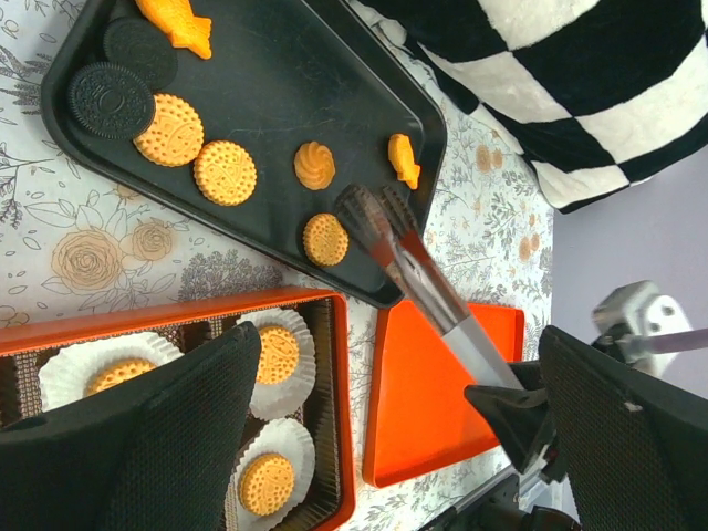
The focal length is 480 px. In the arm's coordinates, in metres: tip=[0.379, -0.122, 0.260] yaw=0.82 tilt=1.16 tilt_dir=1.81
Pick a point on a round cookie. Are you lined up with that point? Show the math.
Round cookie: at (324, 239)
Where the gripper would land, going straight down: (105, 299)
Error right in the image: about 0.174 m
Error up in the image: about 0.048 m
Image right, in the arm's axes = (cos(yaw), sin(yaw)) = (cos(0.82), sin(0.82)) = (0.682, 0.731)
Image up, in the arm's axes = (-sin(yaw), cos(yaw)) = (-0.731, 0.682)
Move = error right * image right + error up * image up = 0.174 * (0.682, 0.731) + 0.048 * (-0.731, 0.682) = (0.084, 0.160) m
New position = tip + move = (0.379, -0.122) + (0.084, 0.160) = (0.463, 0.038) m
Distance to move = sqrt(0.084^2 + 0.160^2) = 0.181 m
Lined up (within 0.02 m)? 0.181 >= 0.02, so no
